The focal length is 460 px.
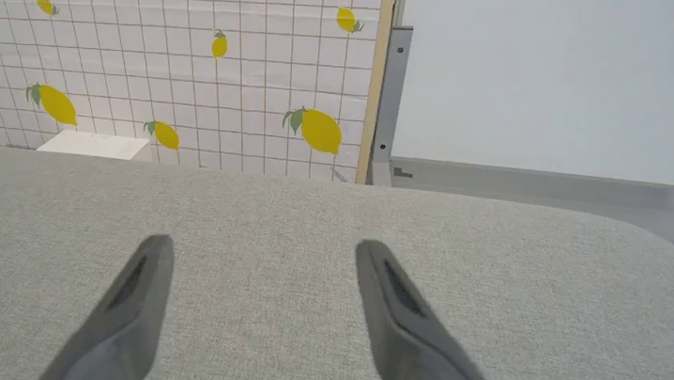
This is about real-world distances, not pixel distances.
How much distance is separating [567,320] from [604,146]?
0.760 meters

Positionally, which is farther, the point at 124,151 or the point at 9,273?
the point at 124,151

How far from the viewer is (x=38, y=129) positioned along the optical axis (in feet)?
2.918

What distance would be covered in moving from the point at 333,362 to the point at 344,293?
56 millimetres

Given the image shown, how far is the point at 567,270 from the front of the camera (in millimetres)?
369

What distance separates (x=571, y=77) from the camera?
916mm

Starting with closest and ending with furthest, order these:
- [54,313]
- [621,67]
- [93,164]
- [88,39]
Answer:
[54,313] → [93,164] → [88,39] → [621,67]

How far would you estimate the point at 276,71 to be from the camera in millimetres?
791

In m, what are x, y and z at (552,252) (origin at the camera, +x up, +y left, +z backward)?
(-0.048, -0.160, -0.385)

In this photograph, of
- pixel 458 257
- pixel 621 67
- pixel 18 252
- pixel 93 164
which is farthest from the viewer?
pixel 621 67

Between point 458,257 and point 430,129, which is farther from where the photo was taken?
point 430,129

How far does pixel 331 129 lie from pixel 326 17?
18.6cm

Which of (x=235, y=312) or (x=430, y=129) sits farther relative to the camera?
(x=430, y=129)

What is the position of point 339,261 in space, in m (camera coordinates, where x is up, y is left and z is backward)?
(-0.051, -0.001, -0.334)

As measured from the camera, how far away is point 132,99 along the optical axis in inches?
33.03

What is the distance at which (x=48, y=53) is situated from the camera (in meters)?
0.804

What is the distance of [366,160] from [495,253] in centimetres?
49.6

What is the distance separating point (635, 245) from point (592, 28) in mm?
587

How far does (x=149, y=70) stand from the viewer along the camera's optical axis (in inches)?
31.80

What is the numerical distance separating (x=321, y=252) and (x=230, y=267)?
0.223 ft

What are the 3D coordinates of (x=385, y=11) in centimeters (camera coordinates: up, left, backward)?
(26.6, -7.0, -73.2)

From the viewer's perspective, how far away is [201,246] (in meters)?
0.325

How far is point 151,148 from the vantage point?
88.2cm
